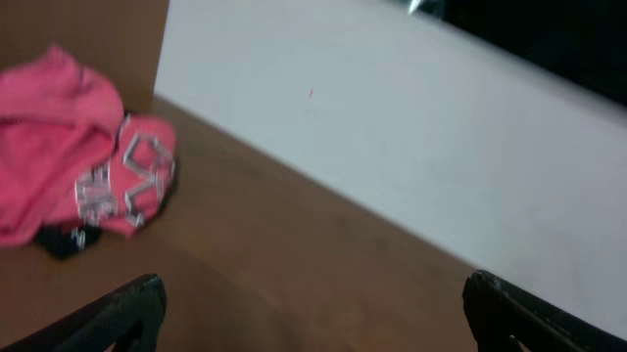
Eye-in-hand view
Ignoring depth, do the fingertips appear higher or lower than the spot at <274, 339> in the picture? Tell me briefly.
The fingertips are higher in the picture.
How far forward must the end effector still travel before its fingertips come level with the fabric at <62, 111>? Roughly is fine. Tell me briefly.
Approximately 30 centimeters.
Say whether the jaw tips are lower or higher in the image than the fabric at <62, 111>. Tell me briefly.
The jaw tips are lower in the image.
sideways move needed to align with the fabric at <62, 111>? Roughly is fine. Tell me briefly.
Probably 30 centimeters to the left.
